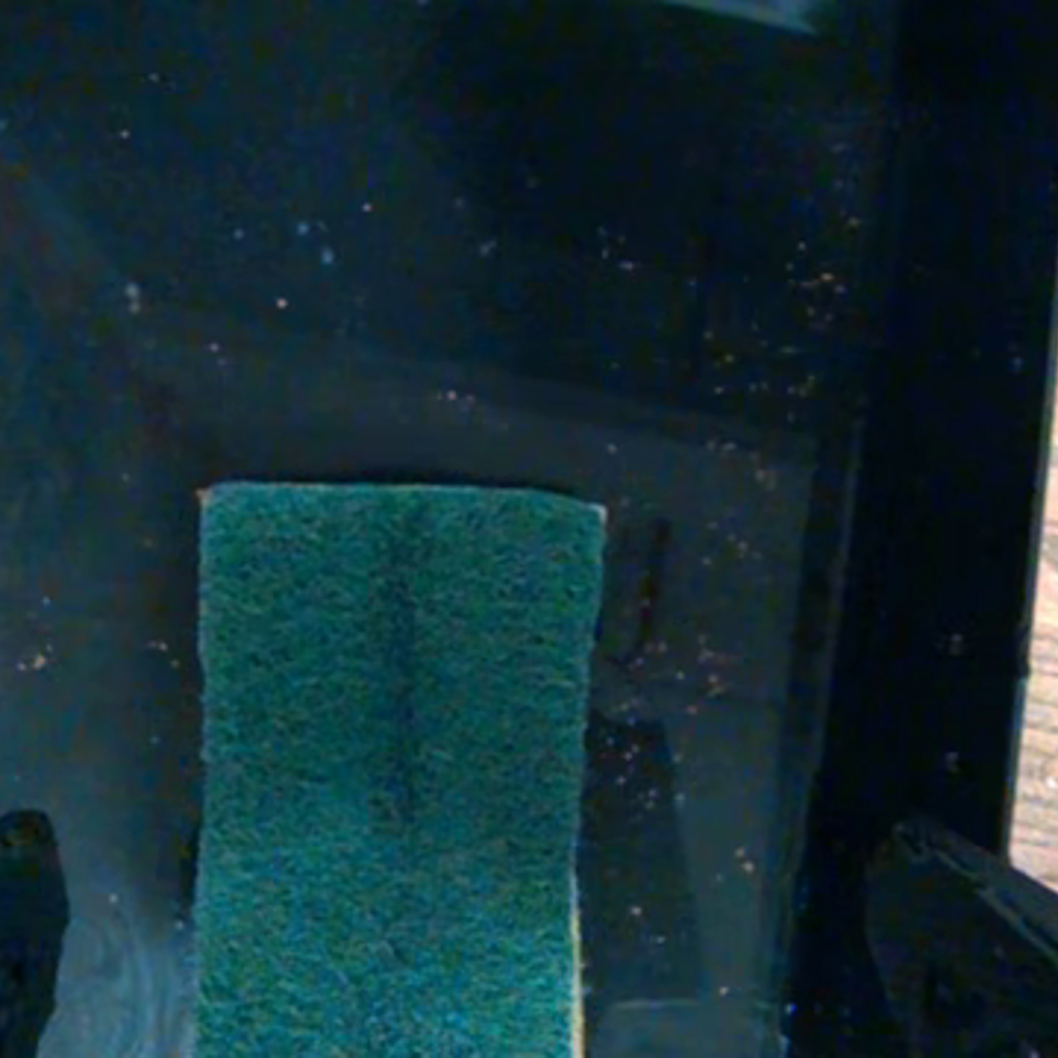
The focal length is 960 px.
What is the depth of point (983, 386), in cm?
12.9
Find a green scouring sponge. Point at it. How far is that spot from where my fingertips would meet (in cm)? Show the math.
Where the fingertips would meet: pixel (459, 868), depth ≈ 9.5 cm
Green scouring sponge: pixel (398, 601), depth ≈ 13.8 cm
Ahead = object depth - fingertip depth = 13.8 - 9.5 = 4.3 cm
Right of the fingertips ≈ -0.9 cm
Down from the fingertips ≈ -2.4 cm
Straight-line distance = √(ahead² + right² + down²) = √(4.3² + (-0.9)² + (-2.4)²) = 5.0 cm
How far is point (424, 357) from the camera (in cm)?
15.5
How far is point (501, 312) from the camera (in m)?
0.157
